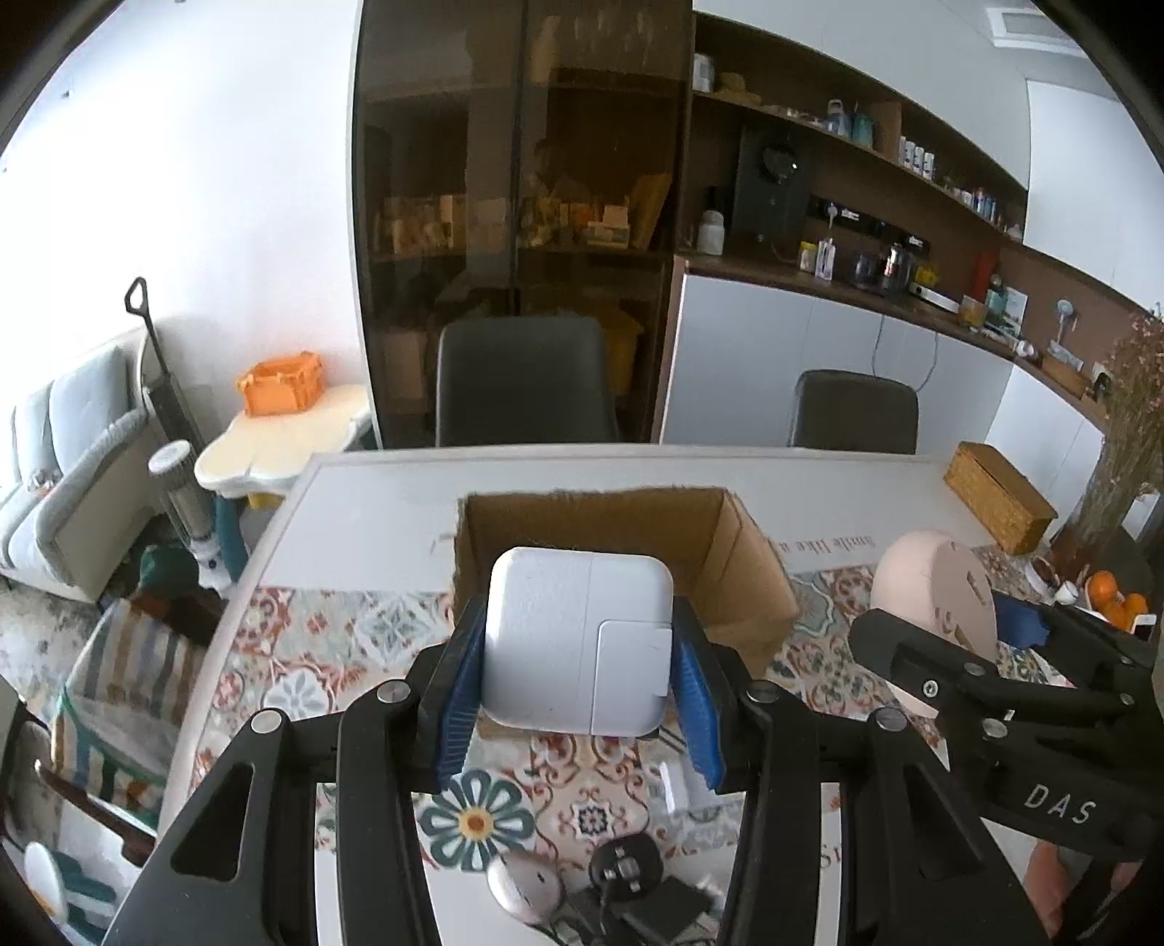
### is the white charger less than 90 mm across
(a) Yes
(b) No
(a)

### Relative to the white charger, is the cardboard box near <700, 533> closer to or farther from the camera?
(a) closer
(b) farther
(b)

